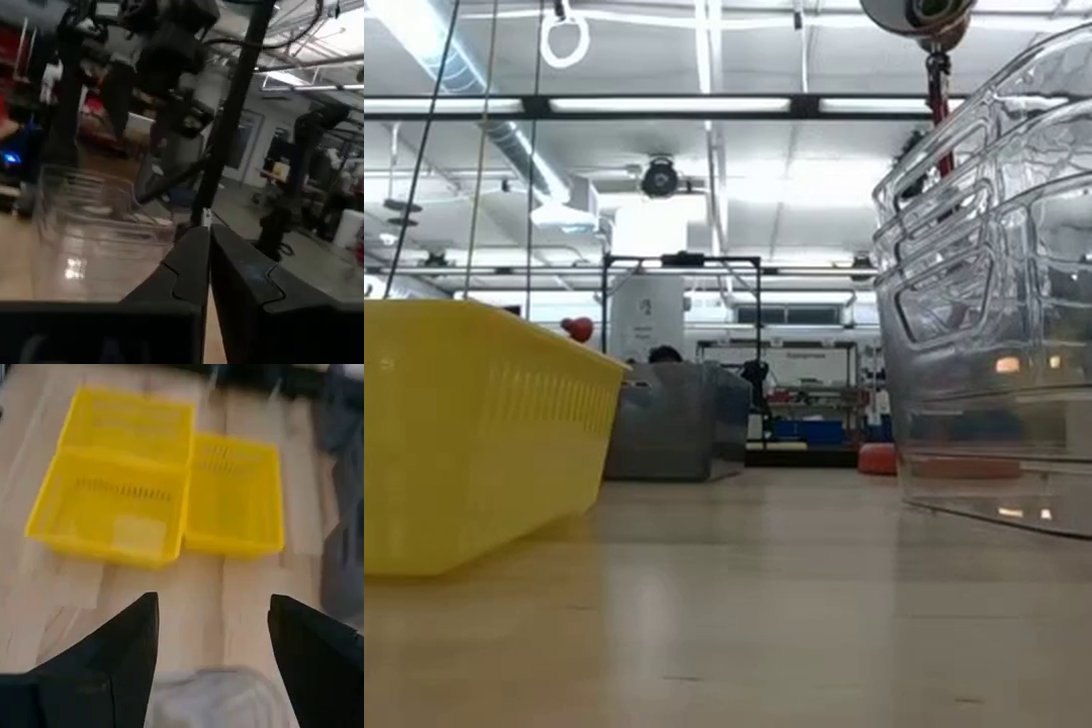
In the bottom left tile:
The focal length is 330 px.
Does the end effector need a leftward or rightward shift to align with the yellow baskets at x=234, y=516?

Hmm, right.

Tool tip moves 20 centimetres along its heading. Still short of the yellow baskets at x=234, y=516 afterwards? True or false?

True.

